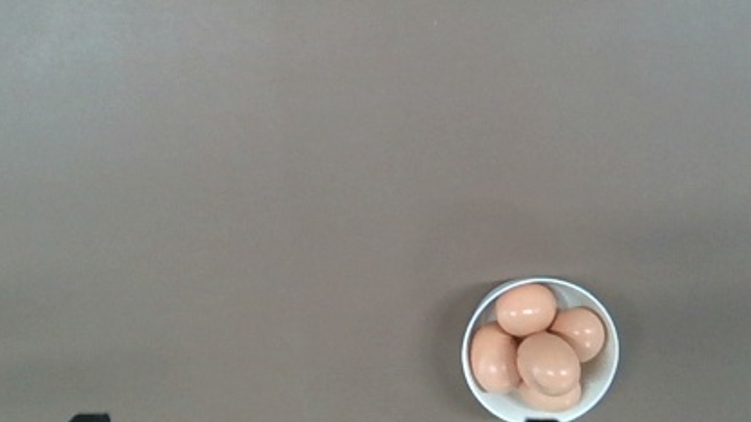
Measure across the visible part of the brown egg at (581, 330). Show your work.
True size: about 3.8 cm
Edge pixels: (563, 311), (600, 349)
Size in the image = sqrt((600 - 563)^2 + (349 - 311)^2) = 53 px
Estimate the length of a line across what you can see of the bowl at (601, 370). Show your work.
True size: about 11.8 cm
Edge pixels: (462, 351), (617, 351)
Size in the image = 617 - 462 = 155 px
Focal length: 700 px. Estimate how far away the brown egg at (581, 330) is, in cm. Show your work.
Distance = focal length * true size / size in the image = 700 * 3.8 / 53 = 50.2 cm
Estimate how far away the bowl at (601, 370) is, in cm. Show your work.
Distance = focal length * true size / size in the image = 700 * 11.8 / 155 = 53.3 cm
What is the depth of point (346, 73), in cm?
54.9
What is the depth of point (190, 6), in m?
0.546
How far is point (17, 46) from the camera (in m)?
0.554
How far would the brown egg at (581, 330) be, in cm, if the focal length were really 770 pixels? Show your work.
Distance = focal length * true size / size in the image = 770 * 3.8 / 53 = 55.2 cm
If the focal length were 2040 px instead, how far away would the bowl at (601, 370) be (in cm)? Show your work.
Distance = focal length * true size / size in the image = 2040 * 11.8 / 155 = 155.3 cm
